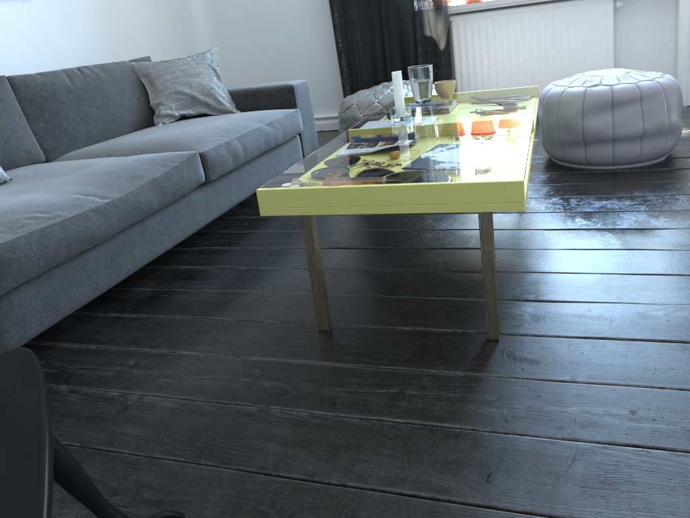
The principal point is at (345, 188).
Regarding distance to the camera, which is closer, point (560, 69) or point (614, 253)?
point (614, 253)

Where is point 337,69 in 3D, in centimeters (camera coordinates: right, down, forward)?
(-5, -85, 428)

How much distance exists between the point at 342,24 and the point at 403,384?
3.18 m

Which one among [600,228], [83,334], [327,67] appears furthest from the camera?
[327,67]

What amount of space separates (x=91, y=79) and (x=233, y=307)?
159 cm

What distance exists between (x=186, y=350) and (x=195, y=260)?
0.66 meters

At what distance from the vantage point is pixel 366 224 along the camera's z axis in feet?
7.46

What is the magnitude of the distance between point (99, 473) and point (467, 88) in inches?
135

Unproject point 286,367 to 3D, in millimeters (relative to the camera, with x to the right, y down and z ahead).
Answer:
(-135, 414, 1375)

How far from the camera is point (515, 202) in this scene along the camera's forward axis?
1199 mm

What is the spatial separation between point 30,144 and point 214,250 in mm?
889

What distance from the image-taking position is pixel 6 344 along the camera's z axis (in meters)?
1.43

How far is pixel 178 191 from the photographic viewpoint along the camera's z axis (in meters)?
2.03

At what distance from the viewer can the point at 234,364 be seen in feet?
4.65

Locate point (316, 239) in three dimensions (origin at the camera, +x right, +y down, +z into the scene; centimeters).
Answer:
(-7, 13, 146)

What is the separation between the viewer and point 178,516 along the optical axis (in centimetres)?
92

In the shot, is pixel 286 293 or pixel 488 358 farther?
pixel 286 293

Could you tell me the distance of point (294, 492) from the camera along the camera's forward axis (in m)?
1.00

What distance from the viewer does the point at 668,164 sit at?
8.26 ft

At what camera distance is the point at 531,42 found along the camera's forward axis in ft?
12.6

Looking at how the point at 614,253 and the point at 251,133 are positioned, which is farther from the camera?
the point at 251,133

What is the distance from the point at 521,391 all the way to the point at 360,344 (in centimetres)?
40

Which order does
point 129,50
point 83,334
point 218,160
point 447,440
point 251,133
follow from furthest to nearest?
point 129,50, point 251,133, point 218,160, point 83,334, point 447,440
